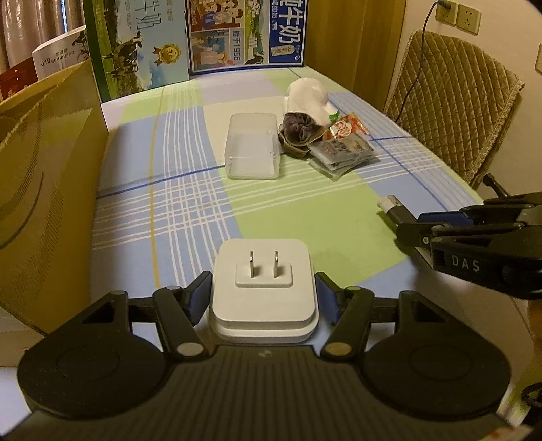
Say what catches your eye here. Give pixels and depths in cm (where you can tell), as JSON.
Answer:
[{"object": "clear box", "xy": [252, 149]}, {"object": "white charger", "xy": [264, 288], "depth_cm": 12.9}]

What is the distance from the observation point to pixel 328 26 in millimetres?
587

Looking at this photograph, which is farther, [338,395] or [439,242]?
[439,242]

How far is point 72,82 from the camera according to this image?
0.178 meters

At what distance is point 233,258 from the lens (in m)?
0.143

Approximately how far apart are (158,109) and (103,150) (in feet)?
0.454

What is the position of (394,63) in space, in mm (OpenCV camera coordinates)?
(505, -588, 759)

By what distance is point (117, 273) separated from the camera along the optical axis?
0.586 feet

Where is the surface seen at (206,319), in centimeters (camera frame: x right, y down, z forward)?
(-3.8, 6.8, 15.2)

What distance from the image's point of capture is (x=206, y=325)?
0.489 ft

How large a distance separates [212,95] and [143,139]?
0.167m

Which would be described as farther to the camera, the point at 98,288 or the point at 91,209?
the point at 91,209

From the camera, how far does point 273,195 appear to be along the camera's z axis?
245 millimetres

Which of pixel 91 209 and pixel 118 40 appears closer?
pixel 91 209

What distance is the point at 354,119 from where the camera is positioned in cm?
31.4

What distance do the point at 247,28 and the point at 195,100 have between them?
24.2 centimetres

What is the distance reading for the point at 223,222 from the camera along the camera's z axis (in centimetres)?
22.0

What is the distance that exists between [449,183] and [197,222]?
0.315 m
